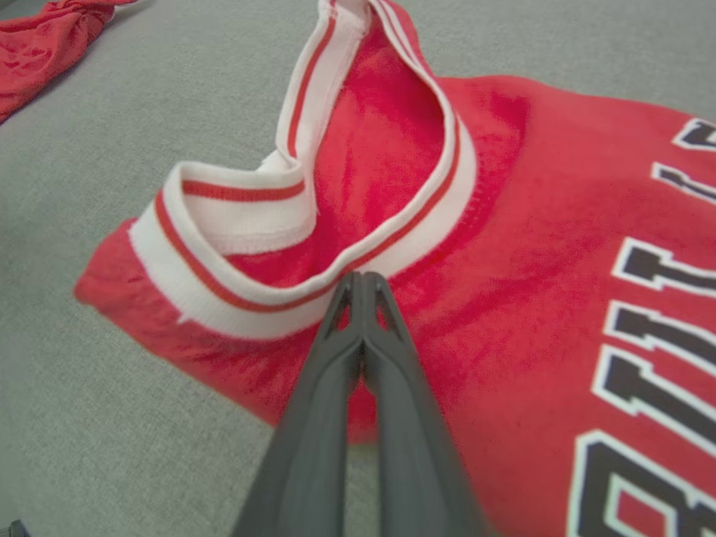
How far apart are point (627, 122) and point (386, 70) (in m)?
0.093

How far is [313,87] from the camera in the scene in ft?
0.480

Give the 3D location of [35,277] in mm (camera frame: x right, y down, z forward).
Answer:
(-177, 5, 201)

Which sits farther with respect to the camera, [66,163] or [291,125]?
[66,163]

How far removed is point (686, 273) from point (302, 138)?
126 millimetres

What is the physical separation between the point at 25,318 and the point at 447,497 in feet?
0.758

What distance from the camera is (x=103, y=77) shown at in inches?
11.85

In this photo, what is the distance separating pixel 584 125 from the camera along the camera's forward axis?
0.401 feet

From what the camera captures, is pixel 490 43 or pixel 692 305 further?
pixel 490 43

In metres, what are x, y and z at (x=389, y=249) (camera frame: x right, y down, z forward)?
(0.010, -0.006, 0.116)

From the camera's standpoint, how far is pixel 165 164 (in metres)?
0.216

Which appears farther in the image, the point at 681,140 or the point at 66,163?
the point at 66,163

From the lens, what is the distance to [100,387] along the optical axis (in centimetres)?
16.0

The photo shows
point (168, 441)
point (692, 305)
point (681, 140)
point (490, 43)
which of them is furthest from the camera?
point (490, 43)

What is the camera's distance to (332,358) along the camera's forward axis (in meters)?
0.076

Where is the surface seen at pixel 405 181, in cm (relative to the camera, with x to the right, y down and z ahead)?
(1.7, -3.2, 13.5)

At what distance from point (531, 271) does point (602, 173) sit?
3.7 cm

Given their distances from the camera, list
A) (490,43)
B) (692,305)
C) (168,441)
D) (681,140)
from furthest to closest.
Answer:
(490,43), (168,441), (681,140), (692,305)

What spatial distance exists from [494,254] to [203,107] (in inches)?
8.51

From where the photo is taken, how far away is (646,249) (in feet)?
0.328

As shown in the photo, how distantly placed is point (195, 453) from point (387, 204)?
0.382ft

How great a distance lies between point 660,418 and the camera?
8.2 cm

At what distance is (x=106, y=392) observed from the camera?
158 millimetres
